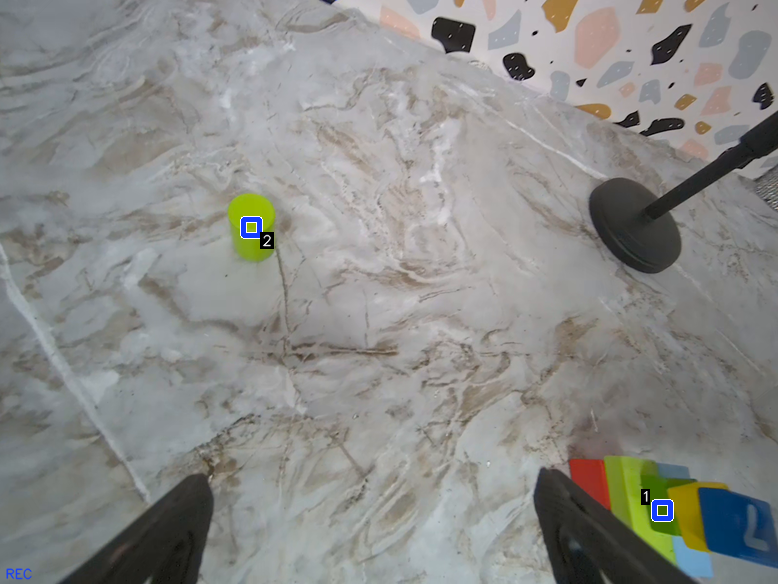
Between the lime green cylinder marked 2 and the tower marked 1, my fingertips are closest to the lime green cylinder.
